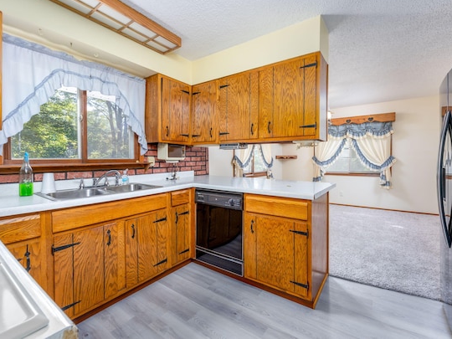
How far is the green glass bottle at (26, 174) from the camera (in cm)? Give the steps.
Opposite edges: (25, 151), (25, 196)
Physical size ≈ 34.1 cm
Size in the image = 196 − 151 = 45 px
Focal length ≈ 230 px
Distance = focal length × physical size / size in the image = 230 × 34.1 / 45 = 174.3 cm
